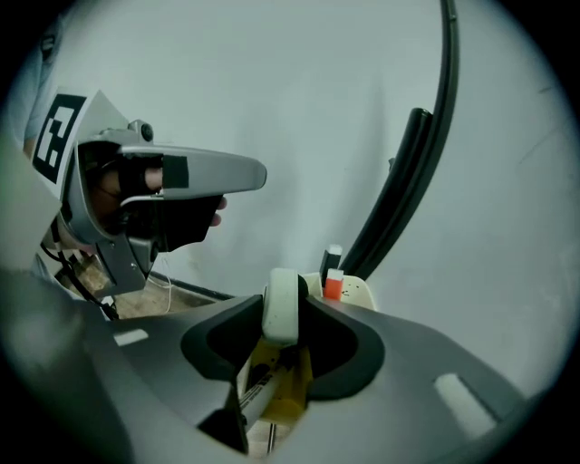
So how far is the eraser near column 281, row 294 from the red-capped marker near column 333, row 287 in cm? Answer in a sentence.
The 3D distance between the eraser near column 281, row 294 and the red-capped marker near column 333, row 287 comes to 5.0 cm.
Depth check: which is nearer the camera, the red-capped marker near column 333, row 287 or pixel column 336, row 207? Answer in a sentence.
Comparing the red-capped marker near column 333, row 287 and pixel column 336, row 207, the smaller distance from the camera belongs to the red-capped marker near column 333, row 287.
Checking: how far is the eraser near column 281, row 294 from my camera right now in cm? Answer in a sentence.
The camera is separated from the eraser near column 281, row 294 by 9.4 cm.
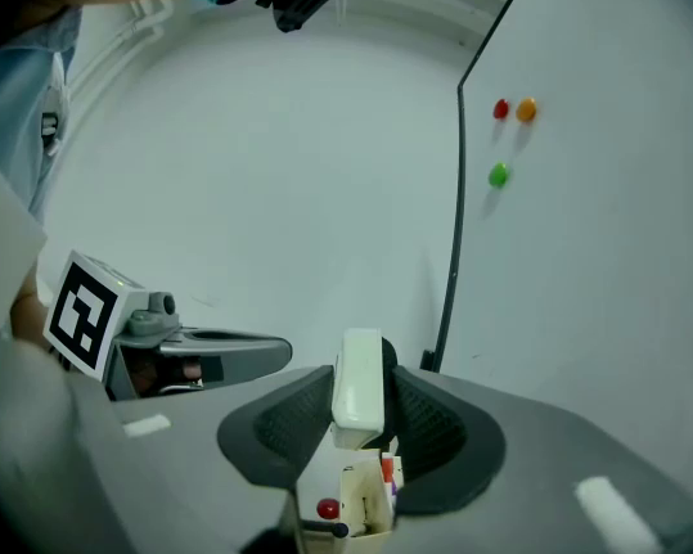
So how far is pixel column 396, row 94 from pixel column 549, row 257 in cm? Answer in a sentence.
The 3D distance between pixel column 396, row 94 and pixel column 549, row 257 comes to 116.4 cm.
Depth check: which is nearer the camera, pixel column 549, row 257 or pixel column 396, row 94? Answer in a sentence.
Comparing pixel column 549, row 257 and pixel column 396, row 94, the smaller distance from the camera belongs to pixel column 549, row 257.
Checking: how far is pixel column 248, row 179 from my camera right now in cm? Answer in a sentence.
The camera is separated from pixel column 248, row 179 by 66.4 cm.
